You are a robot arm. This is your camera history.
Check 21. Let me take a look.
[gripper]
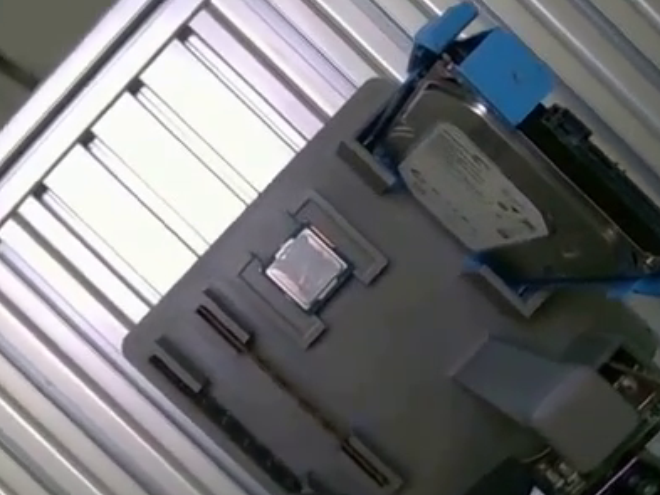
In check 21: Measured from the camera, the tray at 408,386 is 35.8 centimeters away.
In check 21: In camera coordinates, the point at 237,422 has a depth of 35.0 centimeters.
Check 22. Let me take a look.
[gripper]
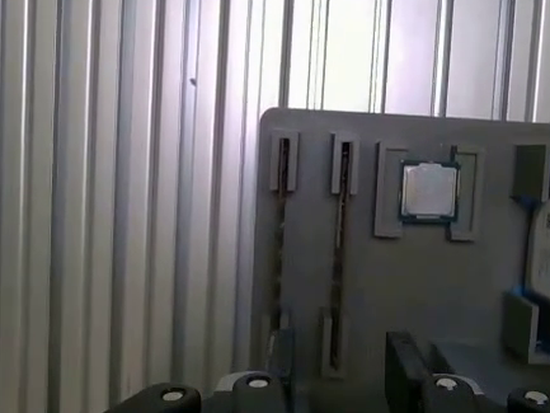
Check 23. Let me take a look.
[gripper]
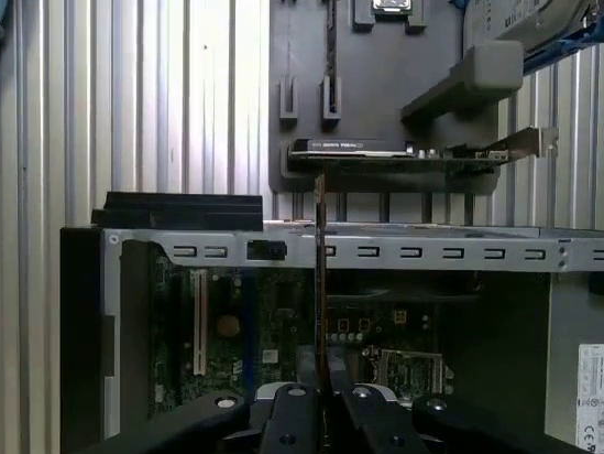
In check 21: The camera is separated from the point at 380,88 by 36.6 centimeters.
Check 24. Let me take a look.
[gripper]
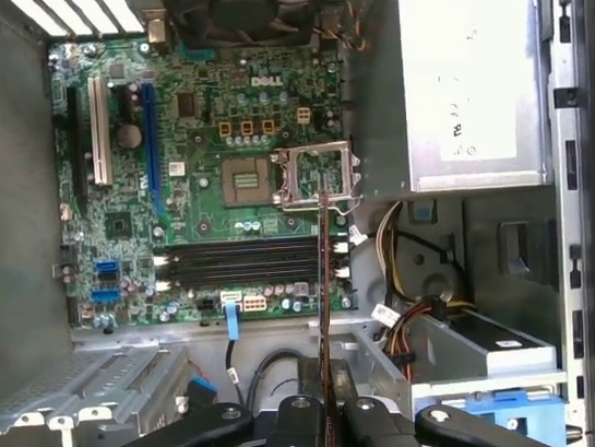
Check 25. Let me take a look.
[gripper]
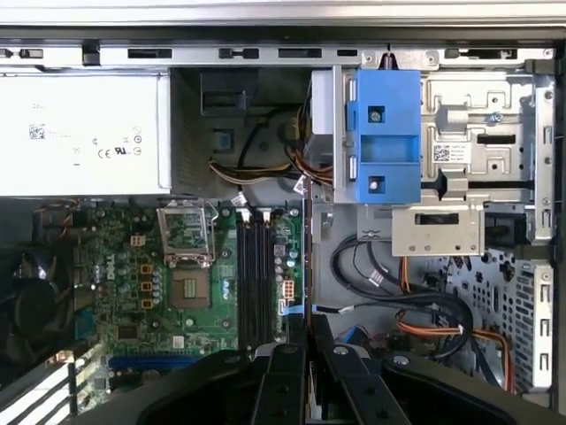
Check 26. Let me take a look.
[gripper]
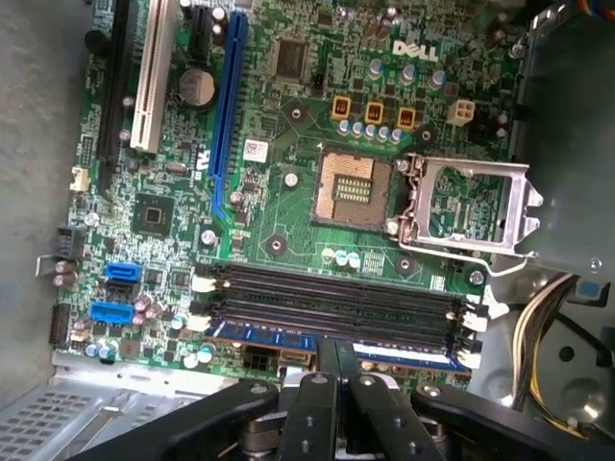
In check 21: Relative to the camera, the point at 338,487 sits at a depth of 35.3 centimeters.
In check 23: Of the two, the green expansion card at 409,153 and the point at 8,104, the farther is the point at 8,104.
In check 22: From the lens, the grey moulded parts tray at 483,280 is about 30.9 centimeters away.
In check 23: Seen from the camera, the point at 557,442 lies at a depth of 9.2 centimeters.
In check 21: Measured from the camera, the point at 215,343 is 34.6 centimeters away.
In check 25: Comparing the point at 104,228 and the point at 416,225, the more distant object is the point at 104,228.
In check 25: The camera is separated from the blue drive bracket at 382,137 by 21.9 centimeters.
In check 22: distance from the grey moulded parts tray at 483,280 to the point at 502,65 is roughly 13.6 centimeters
